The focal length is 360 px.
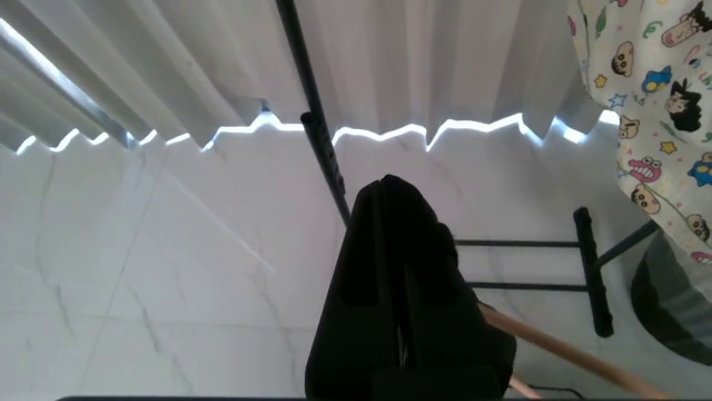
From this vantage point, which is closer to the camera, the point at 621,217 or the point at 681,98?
the point at 681,98

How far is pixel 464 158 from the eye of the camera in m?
1.381

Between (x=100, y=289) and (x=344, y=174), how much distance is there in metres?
0.991

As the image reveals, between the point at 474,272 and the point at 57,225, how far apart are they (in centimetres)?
163.6

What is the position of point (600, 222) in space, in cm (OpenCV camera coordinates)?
(82.0, 6.3, 119.8)

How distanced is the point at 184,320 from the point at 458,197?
105.2 cm

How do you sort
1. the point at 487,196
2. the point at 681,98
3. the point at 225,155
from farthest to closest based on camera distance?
the point at 225,155
the point at 487,196
the point at 681,98

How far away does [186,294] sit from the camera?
125.7 cm

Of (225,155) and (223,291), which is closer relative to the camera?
(223,291)

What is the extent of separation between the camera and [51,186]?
1541mm

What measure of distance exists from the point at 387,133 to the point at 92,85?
1137mm

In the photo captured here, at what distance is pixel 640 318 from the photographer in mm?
1042

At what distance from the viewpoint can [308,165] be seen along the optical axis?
144.7 centimetres

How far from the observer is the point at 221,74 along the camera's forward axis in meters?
1.396

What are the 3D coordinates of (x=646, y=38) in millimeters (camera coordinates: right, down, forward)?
(402, -228, 491)

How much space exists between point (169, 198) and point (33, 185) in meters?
0.672

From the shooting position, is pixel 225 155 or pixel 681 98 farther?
pixel 225 155

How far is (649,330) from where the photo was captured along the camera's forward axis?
1.023 meters

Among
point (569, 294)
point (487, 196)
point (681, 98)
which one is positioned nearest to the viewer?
point (681, 98)

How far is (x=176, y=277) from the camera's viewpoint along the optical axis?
1.289 m

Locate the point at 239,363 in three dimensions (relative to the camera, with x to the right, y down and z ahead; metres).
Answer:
(-0.366, 0.507, 1.132)

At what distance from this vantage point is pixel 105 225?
1.422 meters

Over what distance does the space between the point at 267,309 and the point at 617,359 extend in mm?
1059
